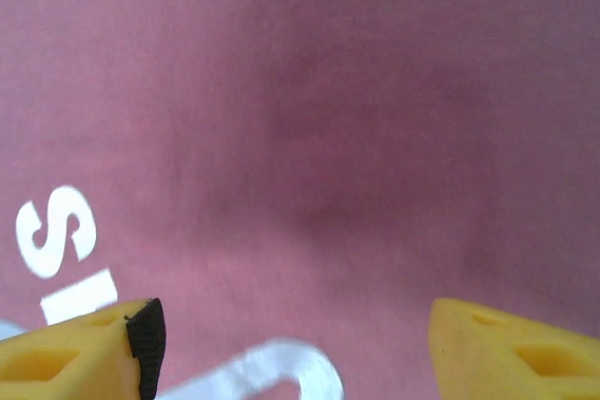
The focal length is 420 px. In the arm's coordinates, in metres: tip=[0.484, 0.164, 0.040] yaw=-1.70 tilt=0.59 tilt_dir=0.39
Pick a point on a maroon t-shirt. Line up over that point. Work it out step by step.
Maroon t-shirt: at (298, 124)
Where the gripper would land: (325, 290)
Error right in the image ≈ -0.007 m
Error up in the image ≈ 0.048 m
Image right, in the arm's axes = (cos(yaw), sin(yaw)) = (cos(-1.70), sin(-1.70)) = (-0.129, -0.992)
Image up, in the arm's axes = (-sin(yaw), cos(yaw)) = (0.992, -0.129)
Move = error right × image right + error up × image up = -0.007 × (-0.129, -0.992) + 0.048 × (0.992, -0.129) = (0.049, 0.001) m
Goal = tip + move = (0.484, 0.164) + (0.049, 0.001) = (0.533, 0.165) m
Distance to move = √(0.049² + 0.001²) = 0.049 m
Lined up before the move (within 0.02 m)? 0.049 ≥ 0.02, so no
